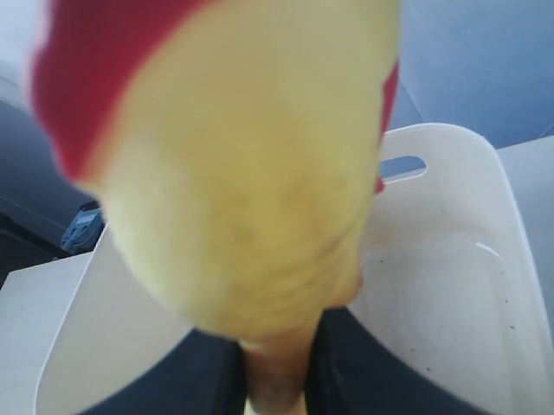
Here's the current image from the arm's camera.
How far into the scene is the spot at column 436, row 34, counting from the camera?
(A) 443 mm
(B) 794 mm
A
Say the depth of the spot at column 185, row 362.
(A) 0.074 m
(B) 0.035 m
A
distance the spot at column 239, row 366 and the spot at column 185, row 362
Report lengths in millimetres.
11 mm.
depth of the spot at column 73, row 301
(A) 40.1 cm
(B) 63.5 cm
A
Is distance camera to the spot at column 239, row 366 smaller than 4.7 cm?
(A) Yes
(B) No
B
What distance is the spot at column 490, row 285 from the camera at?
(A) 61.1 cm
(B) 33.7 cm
B
